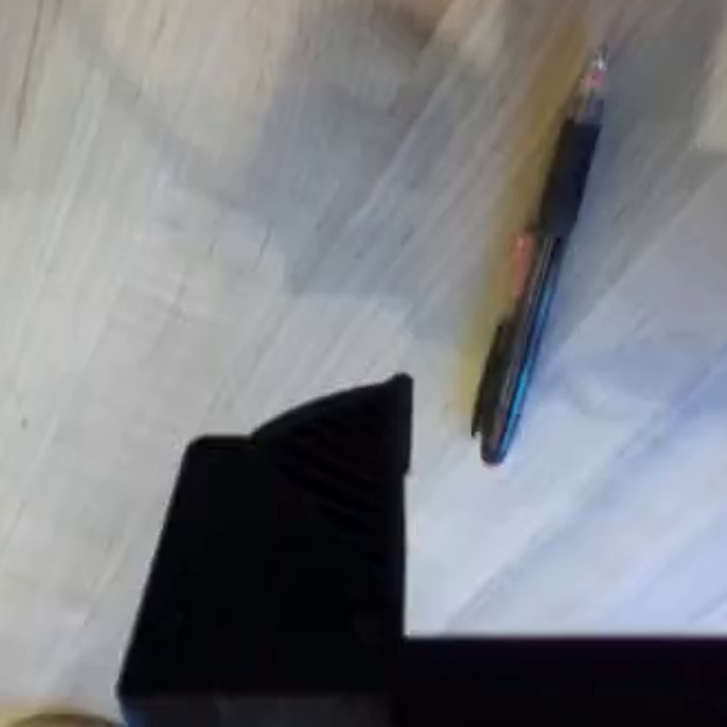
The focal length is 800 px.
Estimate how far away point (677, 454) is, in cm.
29.6
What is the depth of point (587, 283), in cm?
26.0
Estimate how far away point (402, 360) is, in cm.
27.9
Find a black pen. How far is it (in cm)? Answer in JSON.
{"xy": [510, 366], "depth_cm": 27.0}
